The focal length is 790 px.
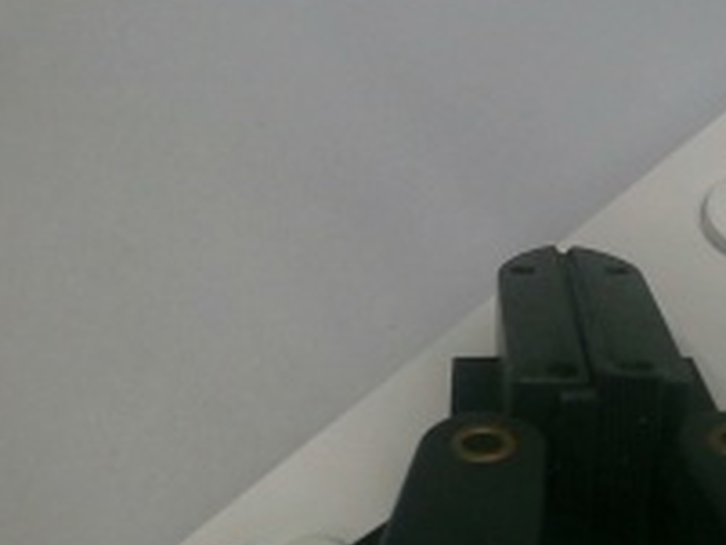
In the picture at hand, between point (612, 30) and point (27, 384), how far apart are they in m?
0.141

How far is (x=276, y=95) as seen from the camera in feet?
0.574

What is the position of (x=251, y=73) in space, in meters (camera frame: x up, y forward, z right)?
(0.044, 0.179, -0.024)

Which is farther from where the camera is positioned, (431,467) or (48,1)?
(48,1)

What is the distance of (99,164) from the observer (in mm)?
172

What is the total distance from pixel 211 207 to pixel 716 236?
0.321 ft

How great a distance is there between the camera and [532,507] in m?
0.060

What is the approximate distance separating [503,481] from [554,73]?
0.410 feet

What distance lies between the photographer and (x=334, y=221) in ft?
0.519

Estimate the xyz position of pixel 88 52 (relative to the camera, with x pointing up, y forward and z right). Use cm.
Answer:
(5.0, 18.7, -6.1)

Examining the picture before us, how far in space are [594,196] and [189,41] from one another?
9.8 cm

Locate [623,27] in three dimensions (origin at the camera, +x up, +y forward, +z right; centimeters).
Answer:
(5.6, 17.3, 6.0)

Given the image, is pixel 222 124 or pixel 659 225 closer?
pixel 659 225

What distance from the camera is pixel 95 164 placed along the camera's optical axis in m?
0.172

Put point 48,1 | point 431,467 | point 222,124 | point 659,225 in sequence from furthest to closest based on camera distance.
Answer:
point 48,1 → point 222,124 → point 659,225 → point 431,467

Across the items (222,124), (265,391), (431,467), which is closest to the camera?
(431,467)

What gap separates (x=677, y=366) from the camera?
0.072 m

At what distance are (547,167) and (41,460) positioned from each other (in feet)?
0.354

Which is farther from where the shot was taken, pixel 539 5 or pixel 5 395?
pixel 539 5

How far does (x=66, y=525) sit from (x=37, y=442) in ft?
0.053

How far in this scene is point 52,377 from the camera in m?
0.150

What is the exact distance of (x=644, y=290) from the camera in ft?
0.290

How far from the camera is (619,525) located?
0.073 metres
